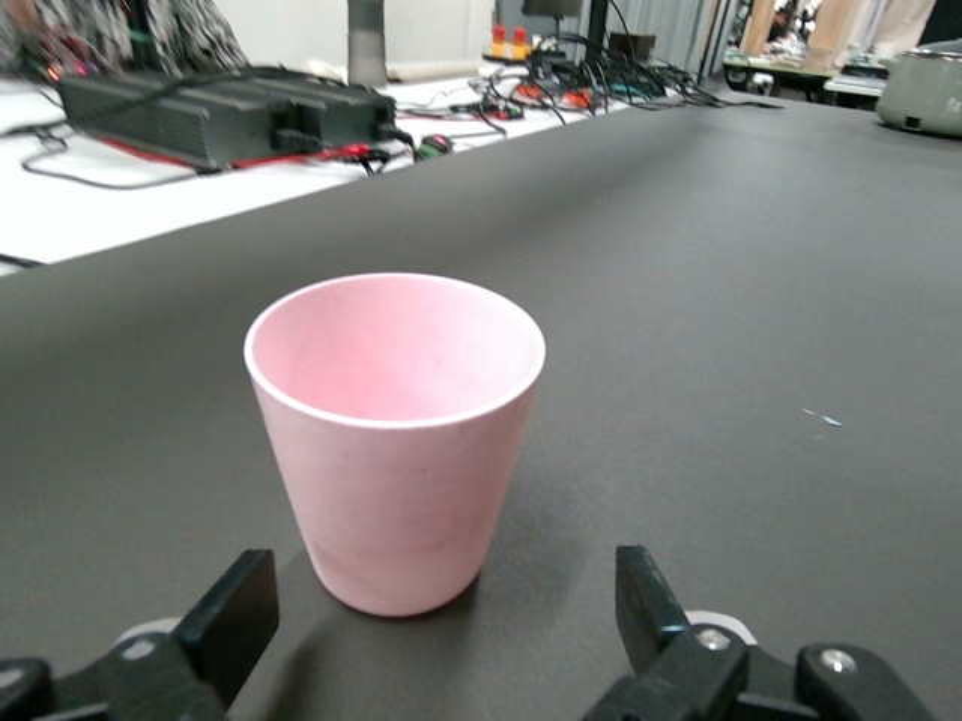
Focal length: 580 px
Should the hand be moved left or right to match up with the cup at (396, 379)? Left for the cup at (396, 379).
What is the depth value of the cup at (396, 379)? 0.189 m or so.
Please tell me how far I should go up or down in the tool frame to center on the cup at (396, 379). Nudge it 0.056 m up.
